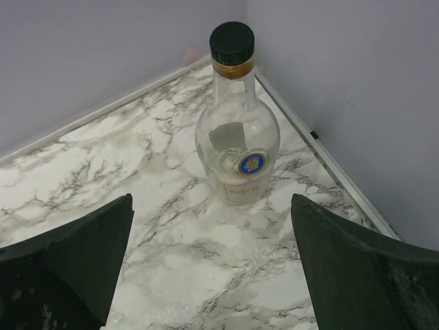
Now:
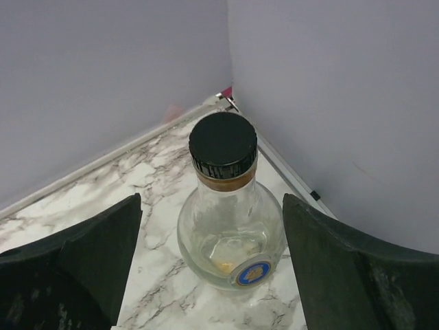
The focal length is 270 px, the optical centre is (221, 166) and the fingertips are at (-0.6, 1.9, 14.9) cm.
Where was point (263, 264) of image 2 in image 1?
[259, 156]
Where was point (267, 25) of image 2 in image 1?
out of view
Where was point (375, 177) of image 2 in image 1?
[361, 111]
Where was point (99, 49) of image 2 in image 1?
out of view
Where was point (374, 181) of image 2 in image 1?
[360, 115]
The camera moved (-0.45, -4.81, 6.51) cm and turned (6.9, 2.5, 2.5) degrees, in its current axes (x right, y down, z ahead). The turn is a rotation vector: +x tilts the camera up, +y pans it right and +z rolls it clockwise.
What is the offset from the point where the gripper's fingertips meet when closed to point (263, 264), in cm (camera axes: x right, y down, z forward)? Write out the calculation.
Same point in image 1: (259, 156)
Lens distortion: small
Corrected for the turn = (259, 156) rotated by (-6.9, -2.5, -2.5) degrees = (247, 187)
Parallax in y = 187 - 264 = -77 px
Pixels from centre = 187 - 166 = 21 px
Depth = (focal length * move down - pixels from centre * move ahead) / parallax = (270 * (-4.81) - 21 * 6.51) / (-77) = (-1298.7 - 136.71) / (-77) = -1435.41 / (-77) = 18.6 cm
Right of the camera = (x - centre x) * depth / focal length = (263 - 221) * 18.6 / 270 = 2.9 cm
Down from the camera = (y - centre y) * depth / focal length = (264 - 166) * 18.6 / 270 = 6.8 cm
Offset = (right, down, depth) - fingertips = (2.9, 6.8, 18.6) - (-0.6, 1.9, 14.9) = (3.5, 4.9, 3.7) cm
Between the fingers? no
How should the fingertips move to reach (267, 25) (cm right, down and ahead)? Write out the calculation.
Same point in image 1: out of view, so can't triangulate
Depth: about 30.7 cm
Right of the camera: about 5.3 cm
Down from the camera: about -16.2 cm
Offset = (right, down, depth) - fingertips = (5.3, -16.2, 30.7) - (-0.6, 1.9, 14.9) = (5.9, -18.1, 15.8) cm
Between the fingers? no
